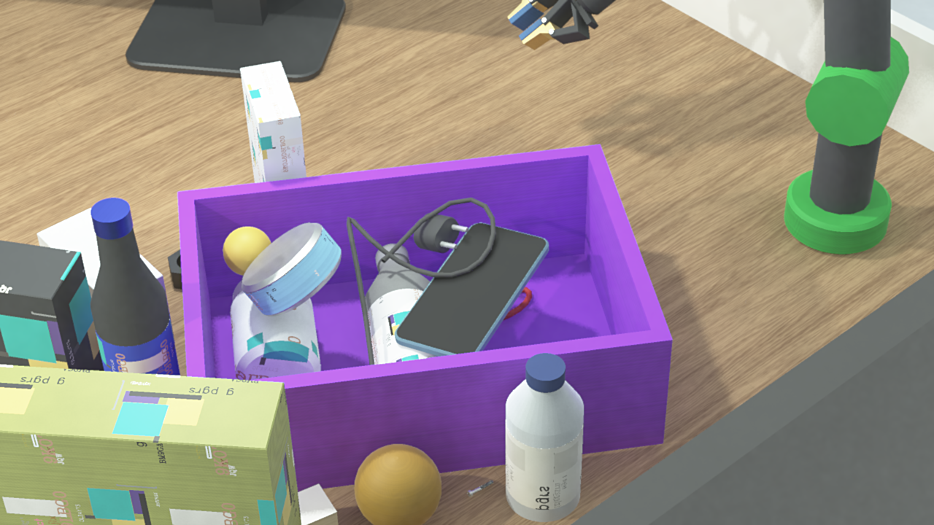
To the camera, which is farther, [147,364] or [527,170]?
[527,170]

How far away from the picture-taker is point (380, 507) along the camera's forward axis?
1.30 metres

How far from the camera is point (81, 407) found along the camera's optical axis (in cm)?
106.9

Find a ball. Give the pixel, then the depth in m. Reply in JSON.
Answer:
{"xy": [398, 486], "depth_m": 1.295}

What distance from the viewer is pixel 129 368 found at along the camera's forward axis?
1355mm

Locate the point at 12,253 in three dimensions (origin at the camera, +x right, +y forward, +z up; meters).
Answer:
(-0.369, 1.363, 0.007)

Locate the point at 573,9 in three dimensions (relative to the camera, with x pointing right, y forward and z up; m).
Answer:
(0.101, 1.594, 0.240)

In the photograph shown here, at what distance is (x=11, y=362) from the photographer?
1383 mm

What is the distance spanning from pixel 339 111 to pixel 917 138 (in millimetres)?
596

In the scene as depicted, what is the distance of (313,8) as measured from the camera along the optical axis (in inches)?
74.97

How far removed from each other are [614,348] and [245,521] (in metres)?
0.36

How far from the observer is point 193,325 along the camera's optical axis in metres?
1.35

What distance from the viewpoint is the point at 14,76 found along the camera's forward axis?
1828 millimetres

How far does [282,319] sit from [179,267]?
0.18m

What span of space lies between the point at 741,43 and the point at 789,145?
0.19 m

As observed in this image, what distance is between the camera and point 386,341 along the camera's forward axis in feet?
4.62

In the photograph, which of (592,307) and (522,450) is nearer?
(522,450)

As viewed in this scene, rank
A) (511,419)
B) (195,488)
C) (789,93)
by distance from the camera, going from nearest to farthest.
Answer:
(195,488) < (511,419) < (789,93)
